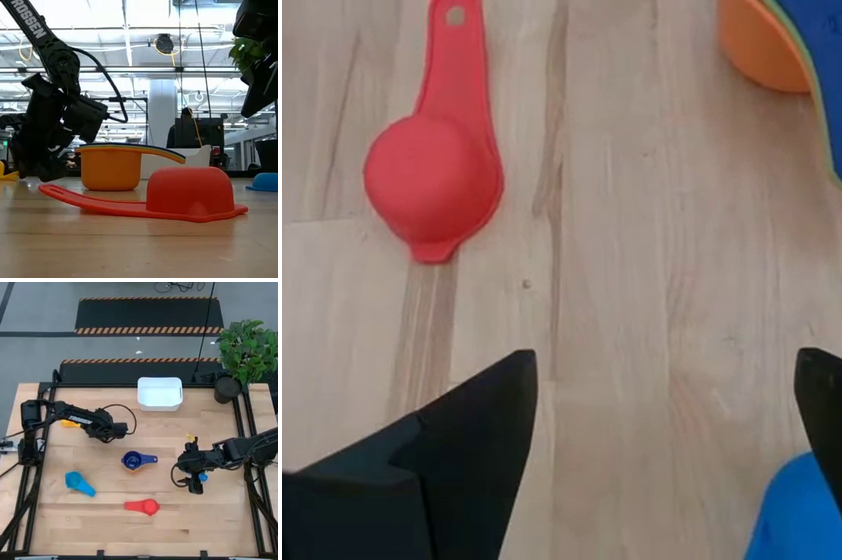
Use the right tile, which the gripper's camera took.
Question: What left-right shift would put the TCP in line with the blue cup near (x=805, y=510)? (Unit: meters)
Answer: 0.053 meters right.

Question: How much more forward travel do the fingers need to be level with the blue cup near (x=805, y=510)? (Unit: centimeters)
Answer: About 3.5 centimeters along the axis.

